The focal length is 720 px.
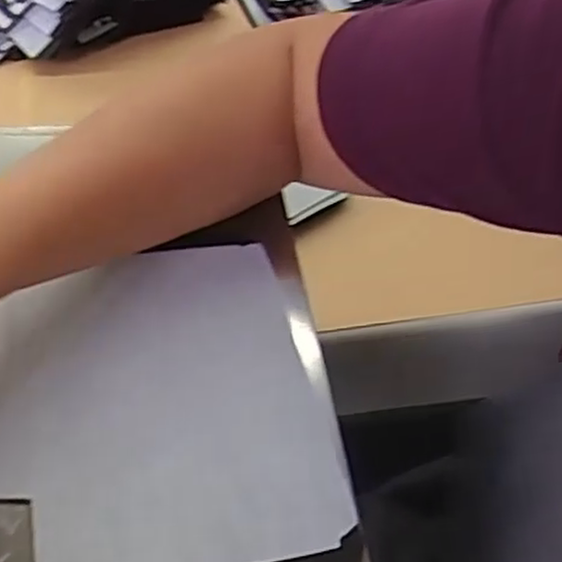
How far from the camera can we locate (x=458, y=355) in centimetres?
51.3

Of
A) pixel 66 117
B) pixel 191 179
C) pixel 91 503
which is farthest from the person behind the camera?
pixel 66 117

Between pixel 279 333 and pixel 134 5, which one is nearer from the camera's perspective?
pixel 279 333

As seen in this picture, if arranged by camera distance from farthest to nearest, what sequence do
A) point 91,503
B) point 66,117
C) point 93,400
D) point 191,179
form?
1. point 66,117
2. point 191,179
3. point 93,400
4. point 91,503

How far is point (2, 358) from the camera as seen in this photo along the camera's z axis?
0.284 m

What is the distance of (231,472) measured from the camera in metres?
0.276

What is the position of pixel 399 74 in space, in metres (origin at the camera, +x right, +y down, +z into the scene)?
(0.048, -0.086, 0.307)

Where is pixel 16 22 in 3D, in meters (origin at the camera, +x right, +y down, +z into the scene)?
(-0.250, -0.244, 0.655)

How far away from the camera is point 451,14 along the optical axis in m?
0.298

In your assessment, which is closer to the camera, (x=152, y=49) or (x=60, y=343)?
(x=60, y=343)

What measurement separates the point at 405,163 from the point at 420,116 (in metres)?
0.021

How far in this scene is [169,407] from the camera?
0.955 ft

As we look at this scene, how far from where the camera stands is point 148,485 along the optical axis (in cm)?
26.5

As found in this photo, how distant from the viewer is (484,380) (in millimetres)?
524

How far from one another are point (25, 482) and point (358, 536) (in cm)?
12.4

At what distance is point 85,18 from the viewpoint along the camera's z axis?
677mm

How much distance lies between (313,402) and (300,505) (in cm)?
4.8

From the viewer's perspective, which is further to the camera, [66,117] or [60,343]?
[66,117]

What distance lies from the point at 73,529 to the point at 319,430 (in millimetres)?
105

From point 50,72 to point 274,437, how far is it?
0.500 metres

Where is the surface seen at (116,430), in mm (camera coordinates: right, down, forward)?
(-66, 59, 279)

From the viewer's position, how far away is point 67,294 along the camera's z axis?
0.311 metres

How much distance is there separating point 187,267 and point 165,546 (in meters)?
0.137
